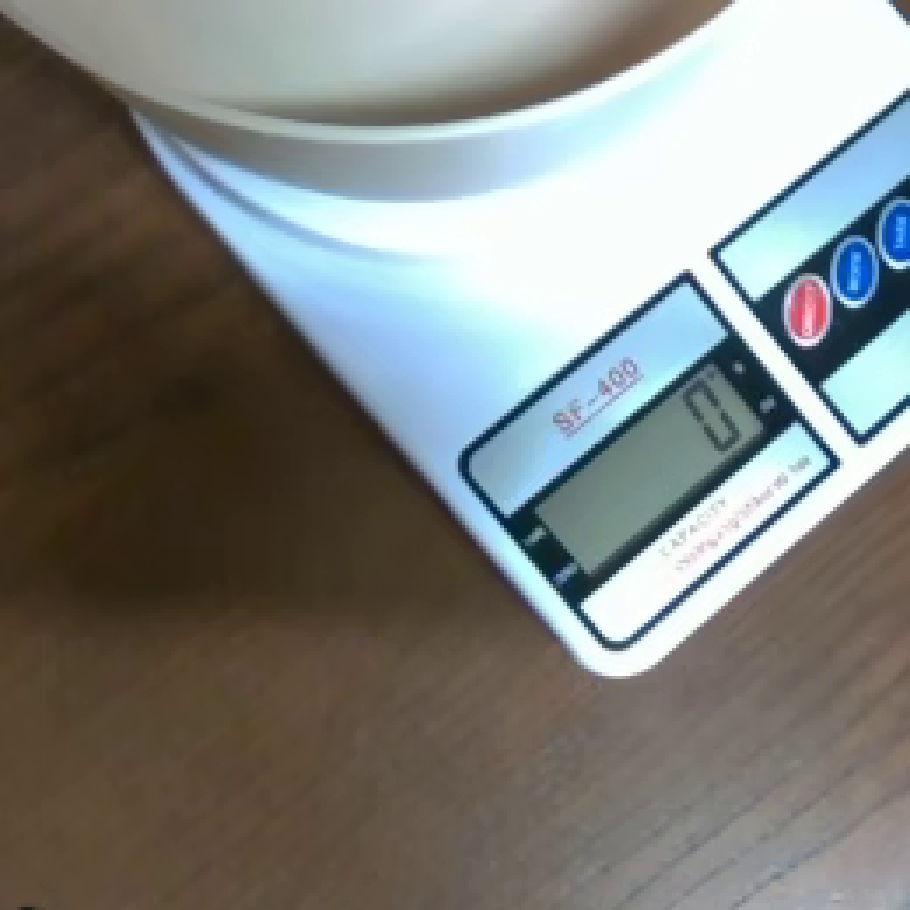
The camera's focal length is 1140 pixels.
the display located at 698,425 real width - 0.02 m.
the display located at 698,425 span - 0.05 m.
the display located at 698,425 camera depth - 0.25 m.
